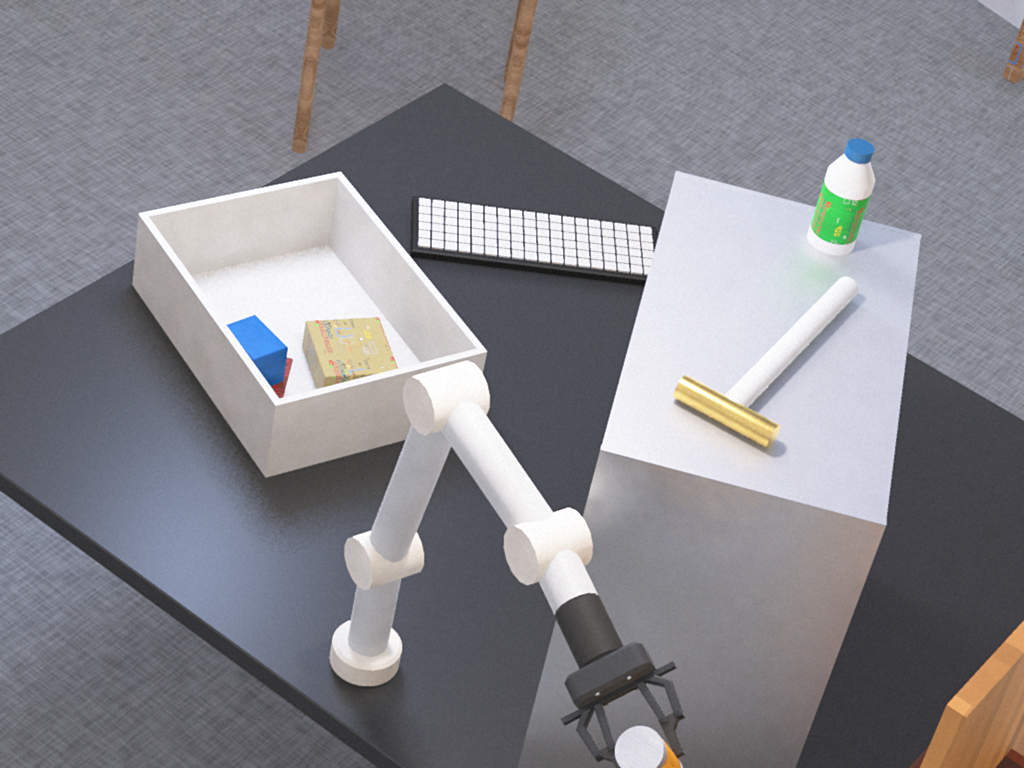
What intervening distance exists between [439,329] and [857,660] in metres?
0.687

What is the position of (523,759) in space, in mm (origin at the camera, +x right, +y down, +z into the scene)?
(13, 416, 2664)

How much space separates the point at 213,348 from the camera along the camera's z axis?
3.028m

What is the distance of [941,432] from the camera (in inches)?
128.79

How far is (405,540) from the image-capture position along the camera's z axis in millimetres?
2606

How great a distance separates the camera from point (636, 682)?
2323 millimetres

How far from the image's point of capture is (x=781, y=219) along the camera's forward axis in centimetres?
271.7

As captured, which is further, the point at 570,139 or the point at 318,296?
the point at 570,139

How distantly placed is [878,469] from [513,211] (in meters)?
1.158

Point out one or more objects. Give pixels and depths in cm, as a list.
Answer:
- keyboard [531,241]: 341.4 cm
- hammer [765,372]: 246.3 cm

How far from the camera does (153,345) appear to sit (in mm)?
3132

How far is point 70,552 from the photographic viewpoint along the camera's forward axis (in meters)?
3.729

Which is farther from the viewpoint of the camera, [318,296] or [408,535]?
[318,296]

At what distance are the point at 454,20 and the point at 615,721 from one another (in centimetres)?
274.5

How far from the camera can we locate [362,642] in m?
2.720

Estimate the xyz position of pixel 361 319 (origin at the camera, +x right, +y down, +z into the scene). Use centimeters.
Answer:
(-19.8, -8.5, 316.7)

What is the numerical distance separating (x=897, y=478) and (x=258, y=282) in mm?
897

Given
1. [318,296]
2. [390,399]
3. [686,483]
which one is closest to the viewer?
[686,483]
